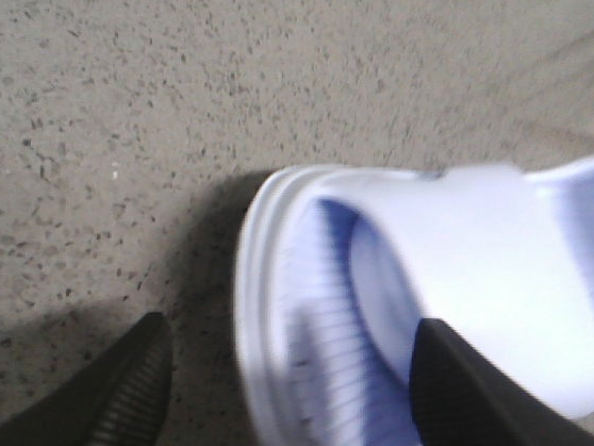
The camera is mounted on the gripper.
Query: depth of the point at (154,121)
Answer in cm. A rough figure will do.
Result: Approximately 17 cm
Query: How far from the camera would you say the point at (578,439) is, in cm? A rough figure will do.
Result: Approximately 7 cm
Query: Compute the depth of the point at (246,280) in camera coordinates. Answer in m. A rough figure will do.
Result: Approximately 0.13 m
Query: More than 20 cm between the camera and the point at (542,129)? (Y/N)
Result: Y
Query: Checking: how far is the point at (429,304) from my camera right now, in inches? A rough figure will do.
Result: Approximately 6 in
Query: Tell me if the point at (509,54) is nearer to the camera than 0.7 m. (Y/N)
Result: Y
